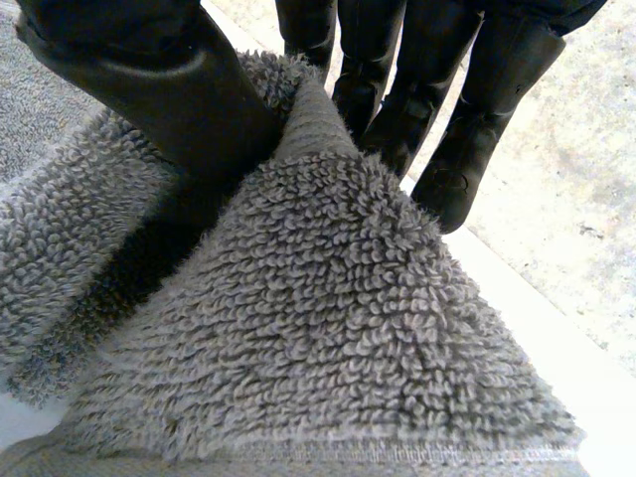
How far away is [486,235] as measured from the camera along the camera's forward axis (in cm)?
58.6

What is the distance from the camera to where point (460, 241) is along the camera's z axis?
1.790ft

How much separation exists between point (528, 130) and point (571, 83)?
2.80 inches

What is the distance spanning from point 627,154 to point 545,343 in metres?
0.255

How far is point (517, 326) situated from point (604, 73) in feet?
1.065

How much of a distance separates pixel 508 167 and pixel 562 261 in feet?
0.500

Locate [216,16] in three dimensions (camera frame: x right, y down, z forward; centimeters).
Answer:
(-17.4, -38.8, 68.8)

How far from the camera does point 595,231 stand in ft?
1.688

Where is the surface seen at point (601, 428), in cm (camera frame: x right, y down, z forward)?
(29.0, 19.5, 39.1)

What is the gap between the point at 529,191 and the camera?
543mm

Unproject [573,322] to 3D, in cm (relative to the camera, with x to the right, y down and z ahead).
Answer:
(37.0, 12.5, 55.4)

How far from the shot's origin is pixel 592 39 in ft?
1.534

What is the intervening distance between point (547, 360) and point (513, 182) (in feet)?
0.799

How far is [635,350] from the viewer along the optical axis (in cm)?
52.6

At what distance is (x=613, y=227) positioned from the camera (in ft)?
1.653

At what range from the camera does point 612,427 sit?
40.5cm

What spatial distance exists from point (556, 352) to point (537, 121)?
296 mm

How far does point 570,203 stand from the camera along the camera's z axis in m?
0.521
